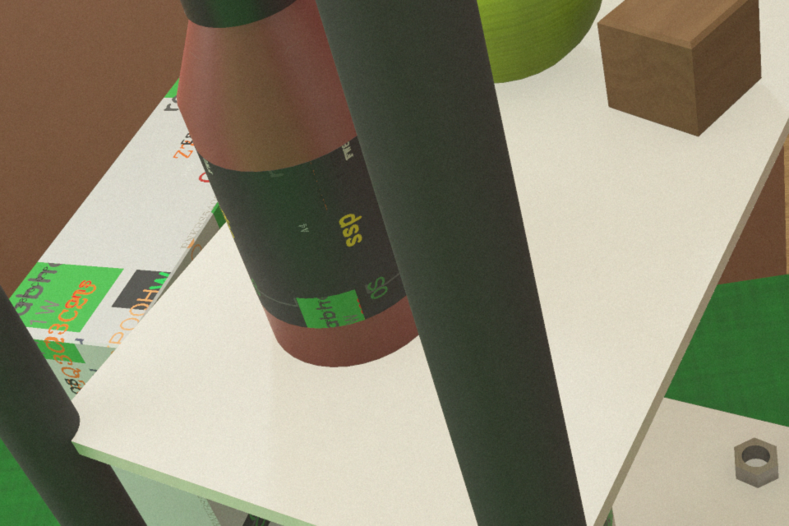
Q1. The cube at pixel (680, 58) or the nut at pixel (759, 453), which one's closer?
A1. cube

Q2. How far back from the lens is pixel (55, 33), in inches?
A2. 38.4

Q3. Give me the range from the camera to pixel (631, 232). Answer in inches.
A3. 13.0

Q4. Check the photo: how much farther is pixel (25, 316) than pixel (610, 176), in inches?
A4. 3.4

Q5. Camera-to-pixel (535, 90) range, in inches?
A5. 15.4

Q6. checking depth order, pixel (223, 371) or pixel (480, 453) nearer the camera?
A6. pixel (480, 453)

